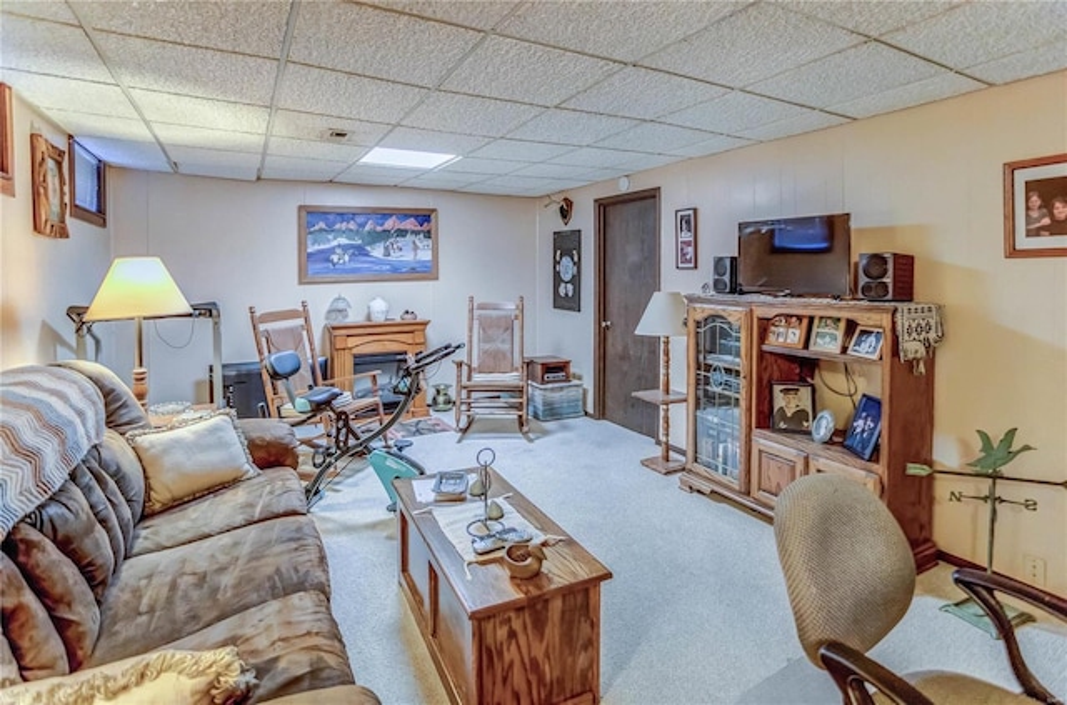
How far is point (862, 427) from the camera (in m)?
2.97
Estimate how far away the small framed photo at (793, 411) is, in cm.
346.7
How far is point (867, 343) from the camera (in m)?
2.89
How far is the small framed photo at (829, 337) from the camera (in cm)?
311.7
